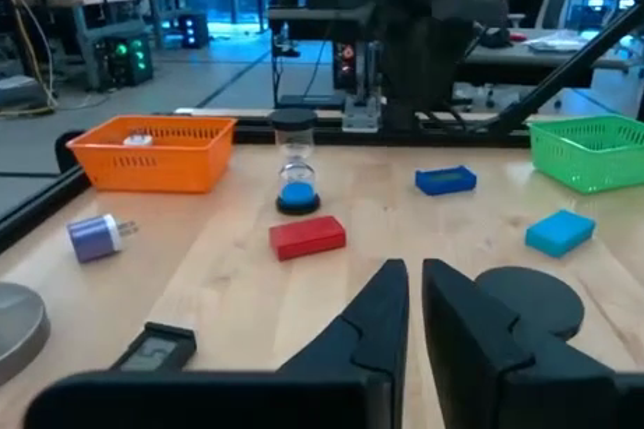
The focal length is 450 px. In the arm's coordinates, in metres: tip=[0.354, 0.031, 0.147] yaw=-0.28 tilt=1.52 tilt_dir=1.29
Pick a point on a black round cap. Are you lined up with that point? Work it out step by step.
Black round cap: pixel (295, 119)
Going straight down, the gripper lands: below the image
Error right in the image ≈ -0.080 m
Error up in the image ≈ 0.324 m
Image right, in the arm's axes = (cos(yaw), sin(yaw)) = (cos(-0.28), sin(-0.28)) = (0.961, -0.276)
Image up, in the arm's axes = (-sin(yaw), cos(yaw)) = (0.276, 0.961)
Move = error right * image right + error up * image up = -0.080 * (0.961, -0.276) + 0.324 * (0.276, 0.961) = (0.013, 0.333) m
New position = tip + move = (0.354, 0.031) + (0.013, 0.333) = (0.367, 0.364) m
Length of the move = sqrt(0.013^2 + 0.333^2) = 0.333 m
Lined up (within 0.02 m)? 0.333 >= 0.02, so no
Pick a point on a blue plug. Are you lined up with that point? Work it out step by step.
Blue plug: pixel (565, 229)
Going straight down, the gripper lands: below the image
Error right in the image ≈ 0.165 m
Error up in the image ≈ 0.270 m
Image right, in the arm's axes = (cos(yaw), sin(yaw)) = (cos(-0.28), sin(-0.28)) = (0.961, -0.276)
Image up, in the arm's axes = (-sin(yaw), cos(yaw)) = (0.276, 0.961)
Move = error right * image right + error up * image up = 0.165 * (0.961, -0.276) + 0.270 * (0.276, 0.961) = (0.233, 0.214) m
New position = tip + move = (0.354, 0.031) + (0.233, 0.214) = (0.587, 0.245) m
Length of the move = sqrt(0.233^2 + 0.214^2) = 0.316 m
Lined up (within 0.02 m)? 0.316 >= 0.02, so no
